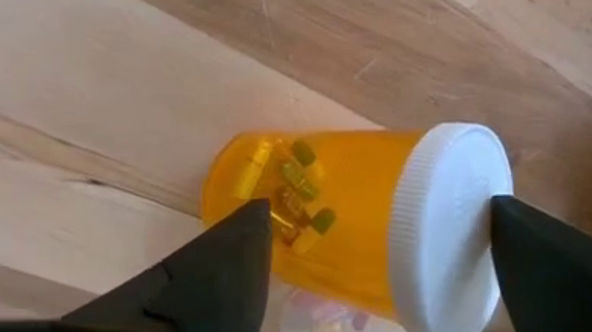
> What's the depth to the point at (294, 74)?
Depth: 14.2cm.
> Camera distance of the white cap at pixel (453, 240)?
Somewhere near 9.4cm.
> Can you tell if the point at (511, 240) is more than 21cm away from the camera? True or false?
False
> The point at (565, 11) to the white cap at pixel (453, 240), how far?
They're about 9.7cm apart.
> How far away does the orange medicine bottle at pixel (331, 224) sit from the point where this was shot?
About 10.4cm from the camera.
